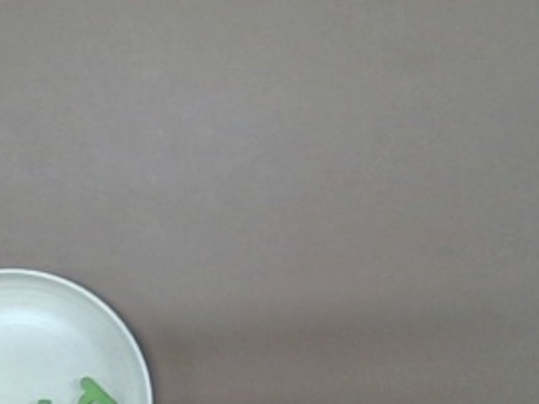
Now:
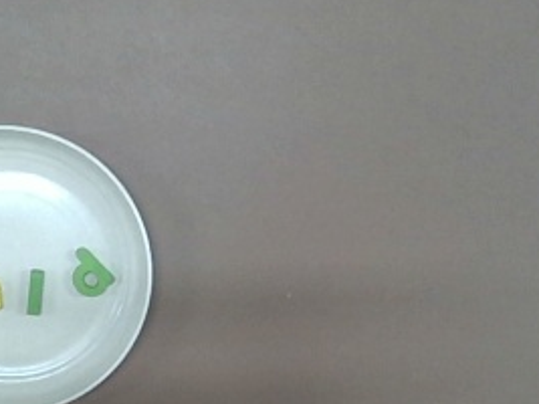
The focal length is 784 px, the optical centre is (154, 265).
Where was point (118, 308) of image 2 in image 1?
out of view
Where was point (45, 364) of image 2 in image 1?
out of view
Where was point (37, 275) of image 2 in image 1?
out of view
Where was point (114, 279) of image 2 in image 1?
out of view
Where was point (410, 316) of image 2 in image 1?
out of view
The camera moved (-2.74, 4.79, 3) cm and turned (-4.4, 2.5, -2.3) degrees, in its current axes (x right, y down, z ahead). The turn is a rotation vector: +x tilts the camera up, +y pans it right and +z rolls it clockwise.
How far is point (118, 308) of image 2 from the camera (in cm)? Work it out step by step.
Same point in image 1: out of view, so can't triangulate
Estimated depth ≈ 54.7 cm
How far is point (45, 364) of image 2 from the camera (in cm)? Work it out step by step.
Same point in image 1: out of view, so can't triangulate
Estimated depth ≈ 55.3 cm
